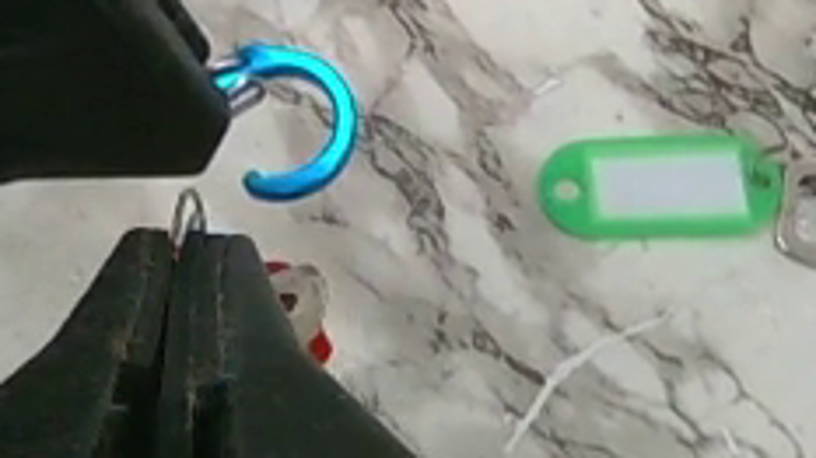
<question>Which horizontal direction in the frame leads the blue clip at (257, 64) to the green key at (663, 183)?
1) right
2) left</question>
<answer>1</answer>
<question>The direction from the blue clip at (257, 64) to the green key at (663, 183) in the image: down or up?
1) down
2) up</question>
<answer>1</answer>
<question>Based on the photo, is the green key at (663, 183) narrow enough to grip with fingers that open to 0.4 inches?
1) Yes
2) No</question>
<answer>2</answer>
